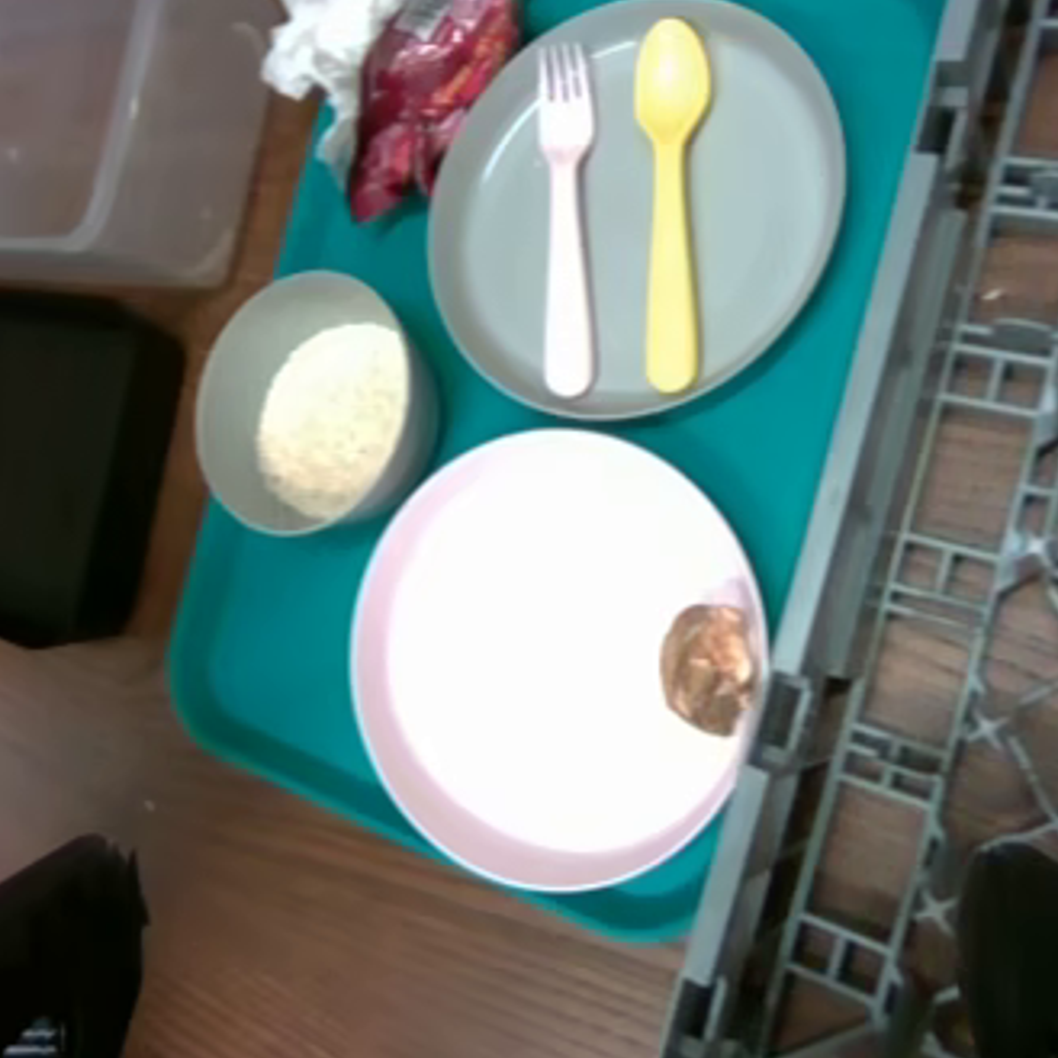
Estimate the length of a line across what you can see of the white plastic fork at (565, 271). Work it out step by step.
Actual size ≈ 15.8 cm
Edges: (565, 46), (565, 397)
Apparent size = 397 - 46 = 351 px
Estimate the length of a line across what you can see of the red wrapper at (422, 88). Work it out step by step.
Actual size ≈ 4.9 cm
Edges: (367, 54), (466, 115)
Apparent size = √((466 - 367)² + (115 - 54)²) = 116 px
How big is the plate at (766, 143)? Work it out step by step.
Actual size ≈ 18.6 cm
Edges: (477, 368), (795, 49)
Apparent size = √((795 - 477)² + (368 - 49)²) = 450 px
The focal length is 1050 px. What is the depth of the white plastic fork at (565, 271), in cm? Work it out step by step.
Distance = focal length × actual size / apparent size = 1050 × 15.8 / 351 = 47.3 cm
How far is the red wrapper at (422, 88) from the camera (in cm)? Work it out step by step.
Distance = focal length × actual size / apparent size = 1050 × 4.9 / 116 = 44.4 cm
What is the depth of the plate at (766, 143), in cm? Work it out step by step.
Distance = focal length × actual size / apparent size = 1050 × 18.6 / 450 = 43.4 cm
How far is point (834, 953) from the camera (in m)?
0.369
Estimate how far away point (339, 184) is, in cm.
50.8
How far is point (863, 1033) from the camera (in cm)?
36.3
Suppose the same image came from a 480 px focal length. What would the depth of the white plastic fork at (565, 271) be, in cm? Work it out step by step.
Distance = focal length × actual size / apparent size = 480 × 15.8 / 351 = 21.6 cm
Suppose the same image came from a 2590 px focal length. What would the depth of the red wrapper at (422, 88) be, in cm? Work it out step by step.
Distance = focal length × actual size / apparent size = 2590 × 4.9 / 116 = 109.4 cm
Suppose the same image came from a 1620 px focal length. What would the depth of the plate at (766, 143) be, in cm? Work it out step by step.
Distance = focal length × actual size / apparent size = 1620 × 18.6 / 450 = 67.0 cm
